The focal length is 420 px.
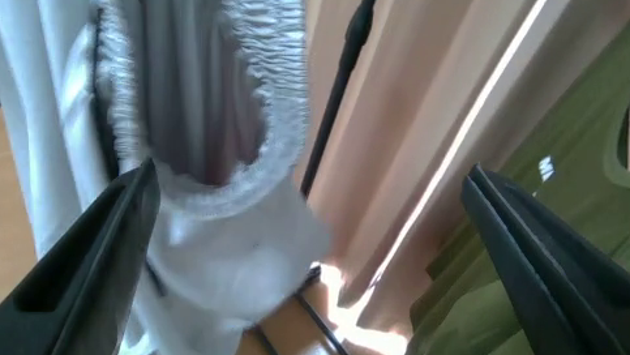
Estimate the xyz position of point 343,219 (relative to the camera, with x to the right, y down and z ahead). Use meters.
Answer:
(0.070, 0.106, 1.061)

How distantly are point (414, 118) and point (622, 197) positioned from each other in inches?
18.86

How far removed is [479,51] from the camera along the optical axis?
2.097 feet

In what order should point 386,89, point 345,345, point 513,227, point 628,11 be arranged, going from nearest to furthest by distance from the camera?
1. point 513,227
2. point 628,11
3. point 386,89
4. point 345,345

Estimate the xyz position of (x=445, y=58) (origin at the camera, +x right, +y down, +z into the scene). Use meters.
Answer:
(0.200, -0.183, 0.681)

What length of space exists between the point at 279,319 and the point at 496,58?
0.796 m

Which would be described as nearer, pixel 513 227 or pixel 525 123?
pixel 513 227

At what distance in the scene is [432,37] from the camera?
67.6 centimetres

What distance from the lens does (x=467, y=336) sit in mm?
388

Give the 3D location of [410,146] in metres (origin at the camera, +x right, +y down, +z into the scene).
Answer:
(0.175, -0.056, 0.809)

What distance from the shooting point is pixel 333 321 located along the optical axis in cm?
112.4

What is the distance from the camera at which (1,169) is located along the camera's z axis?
49.18 inches

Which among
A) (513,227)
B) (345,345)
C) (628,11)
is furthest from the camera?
(345,345)

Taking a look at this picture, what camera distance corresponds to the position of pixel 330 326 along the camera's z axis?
1.112 meters

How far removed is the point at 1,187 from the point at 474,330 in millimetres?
1364

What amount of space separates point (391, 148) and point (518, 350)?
0.550 meters

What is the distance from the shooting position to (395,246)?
3.074 ft

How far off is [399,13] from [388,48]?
0.062 m

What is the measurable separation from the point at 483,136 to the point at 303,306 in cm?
66.8

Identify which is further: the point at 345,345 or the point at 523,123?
the point at 345,345

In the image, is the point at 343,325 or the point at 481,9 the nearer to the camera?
the point at 481,9

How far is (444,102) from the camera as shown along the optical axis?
71.7cm

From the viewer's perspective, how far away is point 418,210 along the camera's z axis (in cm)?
84.9
